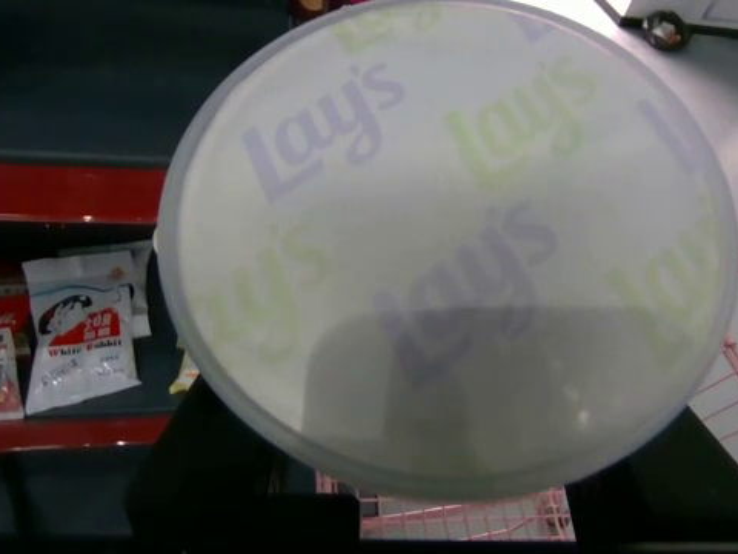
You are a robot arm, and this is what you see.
The z-distance from the camera to point [119, 85] is forty-two centimetres.
Point [39, 522] lies at roughly ninety-one centimetres from the camera.
From the viewpoint of this photo, point [16, 505] is ninety-three centimetres away.
A straight line from point [83, 117] to point [63, 25] would be seventeen centimetres long.
The z-distance from the camera to point [83, 117] is thirty-eight centimetres.
Point [63, 25] lies at roughly forty-seven centimetres from the camera.
